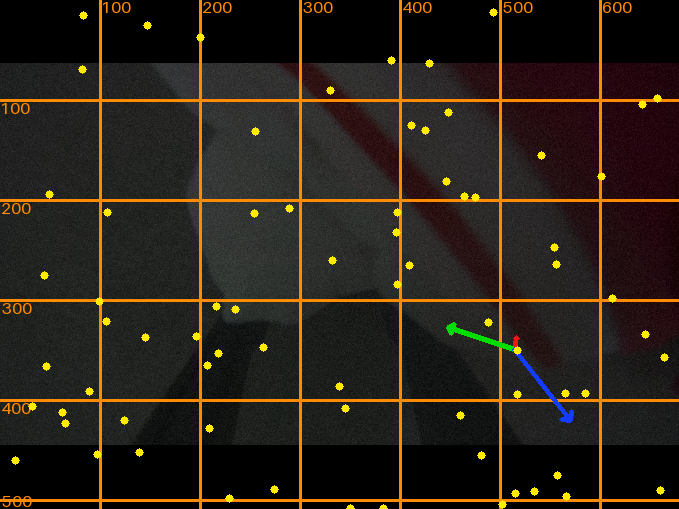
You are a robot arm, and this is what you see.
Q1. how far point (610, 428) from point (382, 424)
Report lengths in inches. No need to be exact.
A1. 4in

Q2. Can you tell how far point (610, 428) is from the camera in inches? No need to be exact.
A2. 4in

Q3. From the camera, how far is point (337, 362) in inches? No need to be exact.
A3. 4in

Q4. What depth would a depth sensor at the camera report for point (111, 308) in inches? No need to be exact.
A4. 4in

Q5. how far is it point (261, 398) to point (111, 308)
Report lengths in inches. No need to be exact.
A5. 3in

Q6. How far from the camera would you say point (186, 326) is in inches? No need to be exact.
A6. 4in

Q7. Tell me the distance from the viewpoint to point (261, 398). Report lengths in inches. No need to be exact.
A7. 4in

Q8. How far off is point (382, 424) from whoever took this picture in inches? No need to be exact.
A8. 4in

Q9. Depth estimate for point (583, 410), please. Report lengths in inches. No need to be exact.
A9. 4in

